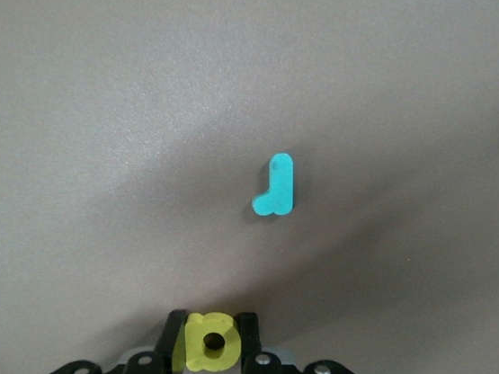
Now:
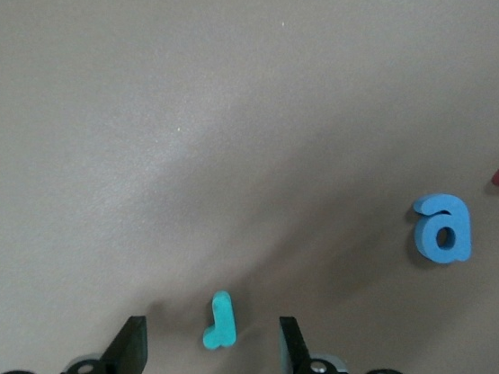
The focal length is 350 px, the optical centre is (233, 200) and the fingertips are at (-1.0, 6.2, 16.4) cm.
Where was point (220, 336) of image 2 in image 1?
[275, 203]
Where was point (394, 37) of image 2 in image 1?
out of view
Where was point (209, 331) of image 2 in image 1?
[263, 195]
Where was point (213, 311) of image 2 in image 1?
[270, 172]
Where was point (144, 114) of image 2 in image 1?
out of view
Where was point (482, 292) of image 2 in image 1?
out of view
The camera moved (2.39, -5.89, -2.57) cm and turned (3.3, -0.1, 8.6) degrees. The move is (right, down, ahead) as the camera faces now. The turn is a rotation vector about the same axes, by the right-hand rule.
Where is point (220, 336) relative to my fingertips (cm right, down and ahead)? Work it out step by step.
Same point in image 1: (275, 203)
Lens distortion: small
Corrected for the turn = (275, 203) rotated by (-3.3, 0.1, -8.6) degrees = (277, 217)
Shift in y = 217 - 336 = -119 px
Pixels from centre = 217 - 200 = 17 px
Depth = (focal length * move down - pixels from centre * move ahead) / shift = (350 * (-5.89) - 17 * (-2.57)) / (-119) = (-2061.5 - (-43.69)) / (-119) = -2017.81 / (-119) = 17.0 cm
Right of the camera = (x - centre x) * depth / focal length = (220 - 233) * 17.0 / 350 = -0.6 cm
Down from the camera = (y - centre y) * depth / focal length = (336 - 200) * 17.0 / 350 = 6.6 cm
From the fingertips = (right, down, depth) - fingertips = (-0.6, 6.6, 17.0) - (-1.0, 6.2, 16.4) = (0.4, 0.4, 0.6) cm
Between the fingers? maybe
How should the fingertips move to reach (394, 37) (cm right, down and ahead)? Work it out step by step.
Same point in image 1: out of view, so can't triangulate
Depth by eye ~ 16.7 cm
Right of the camera ~ 7.8 cm
Down from the camera ~ -7.9 cm
From the fingertips = (right, down, depth) - fingertips = (7.8, -7.9, 16.7) - (-1.0, 6.2, 16.4) = (8.8, -14.1, 0.3) cm
Between the fingers? no
